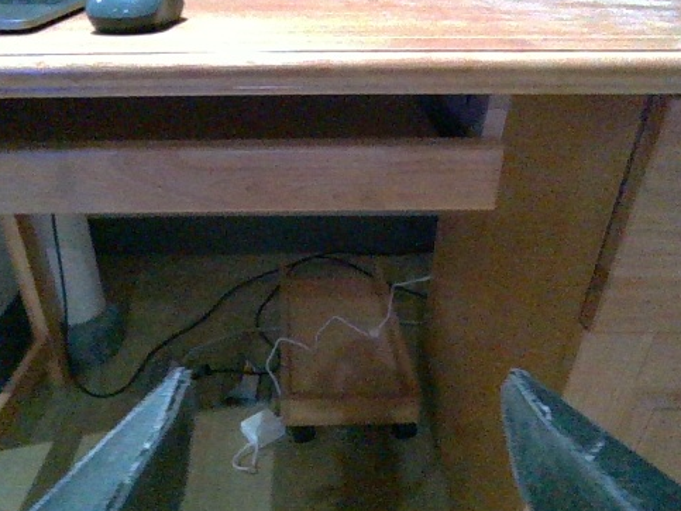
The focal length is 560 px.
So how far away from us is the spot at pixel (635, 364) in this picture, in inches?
~19.9 inches

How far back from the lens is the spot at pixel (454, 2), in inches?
~22.6 inches

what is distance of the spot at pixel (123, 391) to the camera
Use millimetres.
~1141 millimetres

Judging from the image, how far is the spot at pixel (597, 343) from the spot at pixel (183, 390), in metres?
~0.471 metres

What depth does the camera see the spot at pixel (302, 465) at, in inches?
~39.6 inches

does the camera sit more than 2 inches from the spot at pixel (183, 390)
yes

